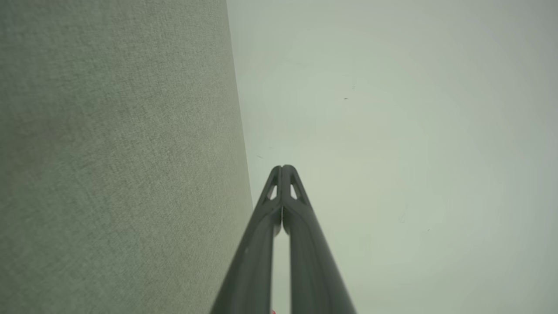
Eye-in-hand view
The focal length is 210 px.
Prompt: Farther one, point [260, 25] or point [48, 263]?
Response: point [260, 25]

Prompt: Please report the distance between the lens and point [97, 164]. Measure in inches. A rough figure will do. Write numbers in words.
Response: six inches

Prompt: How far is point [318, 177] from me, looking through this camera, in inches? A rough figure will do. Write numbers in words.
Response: twenty-five inches

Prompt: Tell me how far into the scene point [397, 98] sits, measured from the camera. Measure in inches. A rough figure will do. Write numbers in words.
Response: twenty-one inches

